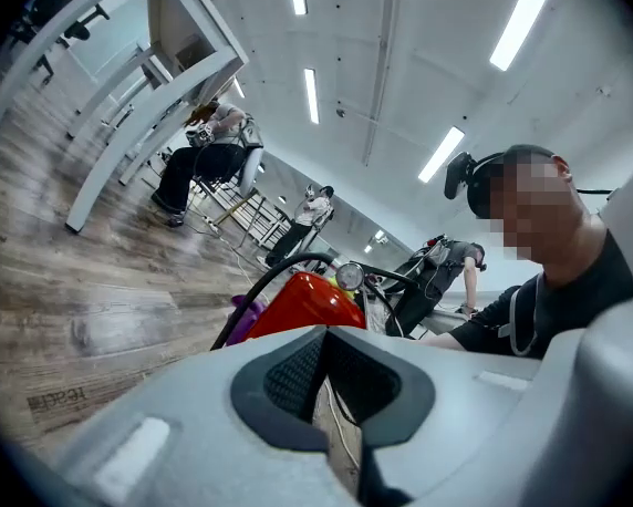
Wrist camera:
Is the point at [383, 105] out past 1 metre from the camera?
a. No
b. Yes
b
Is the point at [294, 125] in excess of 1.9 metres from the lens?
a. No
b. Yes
b
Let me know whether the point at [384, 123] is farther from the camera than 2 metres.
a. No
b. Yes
b
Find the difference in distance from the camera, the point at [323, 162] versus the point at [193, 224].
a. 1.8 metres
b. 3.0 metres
b
